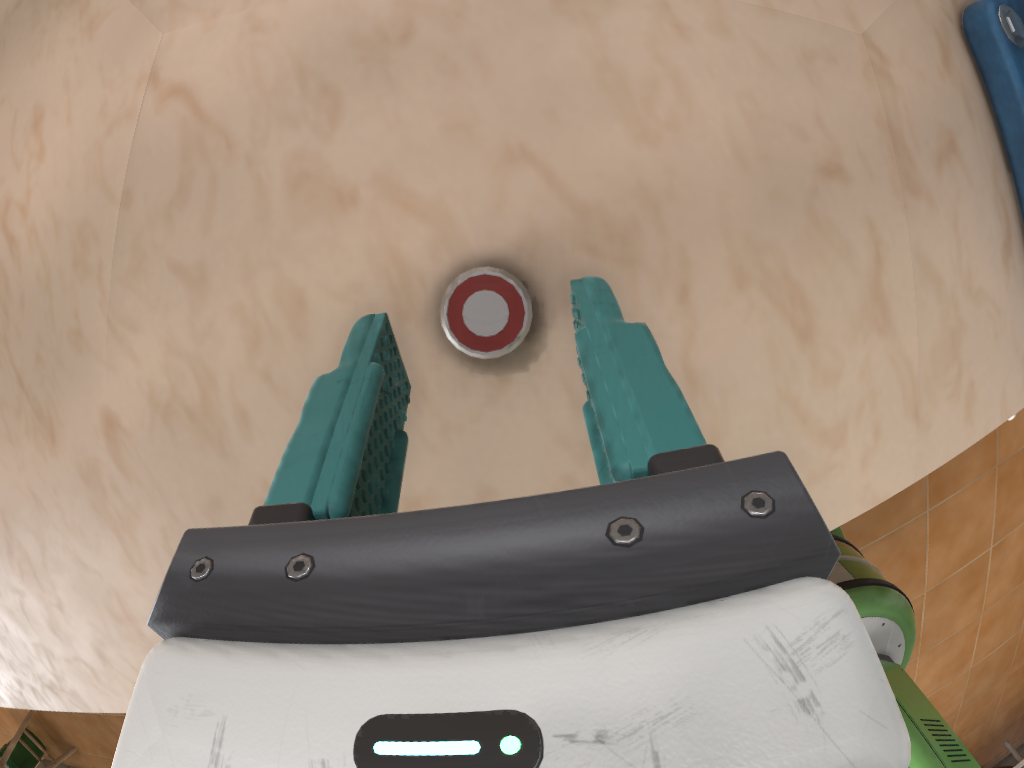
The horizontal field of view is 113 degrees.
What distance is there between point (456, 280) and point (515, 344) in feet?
0.098

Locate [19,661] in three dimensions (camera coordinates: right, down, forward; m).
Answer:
(-0.429, 0.242, 0.255)

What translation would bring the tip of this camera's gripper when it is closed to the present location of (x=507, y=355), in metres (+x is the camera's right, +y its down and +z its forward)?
(0.006, 0.004, 0.035)

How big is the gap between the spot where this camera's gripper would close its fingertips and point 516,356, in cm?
3.7

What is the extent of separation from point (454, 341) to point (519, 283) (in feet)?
0.098

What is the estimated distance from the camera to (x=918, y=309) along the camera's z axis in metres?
0.178

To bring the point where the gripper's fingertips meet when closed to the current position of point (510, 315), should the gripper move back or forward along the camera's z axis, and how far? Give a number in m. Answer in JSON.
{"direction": "forward", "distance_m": 0.022}

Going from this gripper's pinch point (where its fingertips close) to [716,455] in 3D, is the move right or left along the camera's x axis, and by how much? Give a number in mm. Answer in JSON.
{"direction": "right", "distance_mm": 41}

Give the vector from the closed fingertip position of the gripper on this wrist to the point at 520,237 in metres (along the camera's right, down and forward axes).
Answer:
(0.011, -0.038, 0.026)

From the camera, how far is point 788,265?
177 millimetres

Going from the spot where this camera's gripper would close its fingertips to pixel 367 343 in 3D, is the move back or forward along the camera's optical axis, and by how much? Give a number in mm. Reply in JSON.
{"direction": "back", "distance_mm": 21}

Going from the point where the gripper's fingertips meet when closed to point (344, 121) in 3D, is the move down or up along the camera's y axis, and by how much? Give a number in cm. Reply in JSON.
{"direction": "up", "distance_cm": 8.5}

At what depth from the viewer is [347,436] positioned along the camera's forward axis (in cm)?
10.2

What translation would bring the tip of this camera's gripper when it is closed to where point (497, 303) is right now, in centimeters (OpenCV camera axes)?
(0.3, -1.3, 2.2)

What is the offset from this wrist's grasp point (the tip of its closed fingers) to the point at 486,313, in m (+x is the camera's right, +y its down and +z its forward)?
(-0.001, -0.010, 0.022)

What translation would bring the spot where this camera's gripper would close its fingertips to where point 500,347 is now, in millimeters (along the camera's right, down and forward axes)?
(4, 2, 25)

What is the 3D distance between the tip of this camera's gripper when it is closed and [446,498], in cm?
7.9

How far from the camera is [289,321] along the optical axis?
0.616 feet

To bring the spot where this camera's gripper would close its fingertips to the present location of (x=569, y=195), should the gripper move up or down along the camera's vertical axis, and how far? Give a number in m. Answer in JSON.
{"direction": "up", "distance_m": 0.053}

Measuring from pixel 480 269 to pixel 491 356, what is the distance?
3.0 cm
